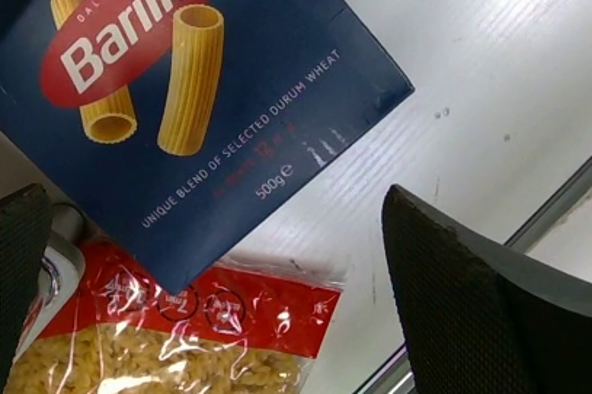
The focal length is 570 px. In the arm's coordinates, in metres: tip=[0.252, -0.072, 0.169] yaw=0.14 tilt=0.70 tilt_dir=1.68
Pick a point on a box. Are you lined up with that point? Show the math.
Box: pixel (208, 73)
Where the gripper would land if lowered vertically: (217, 135)
Offset right in the image ≈ -0.004 m
Offset up in the image ≈ 0.025 m
Image right, in the arm's axes = (cos(yaw), sin(yaw)) = (cos(0.14), sin(0.14)) = (0.990, 0.140)
Image up, in the arm's axes = (-sin(yaw), cos(yaw)) = (-0.140, 0.990)
Move = offset right × image right + offset up × image up = -0.004 × (0.990, 0.140) + 0.025 × (-0.140, 0.990) = (-0.007, 0.024) m
New position = tip + move = (0.252, -0.072) + (-0.007, 0.024) = (0.245, -0.048) m
Distance to move = √((-0.007)² + 0.024²) = 0.025 m
Lined up (within 0.02 m)? 0.025 ≥ 0.02, so no
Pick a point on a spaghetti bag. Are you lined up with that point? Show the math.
Spaghetti bag: pixel (143, 378)
Where the gripper would land if lowered vertically: (217, 135)
Offset right in the image ≈ -0.041 m
Offset up in the image ≈ -0.141 m
Image right, in the arm's axes = (cos(yaw), sin(yaw)) = (cos(0.14), sin(0.14)) = (0.990, 0.140)
Image up, in the arm's axes = (-sin(yaw), cos(yaw)) = (-0.140, 0.990)
Move = offset right × image right + offset up × image up = -0.041 × (0.990, 0.140) + (-0.141) × (-0.140, 0.990) = (-0.021, -0.145) m
New position = tip + move = (0.252, -0.072) + (-0.021, -0.145) = (0.231, -0.217) m
Distance to move = √((-0.021)² + (-0.145)²) = 0.147 m
Lined up (within 0.02 m)? 0.147 ≥ 0.02, so no
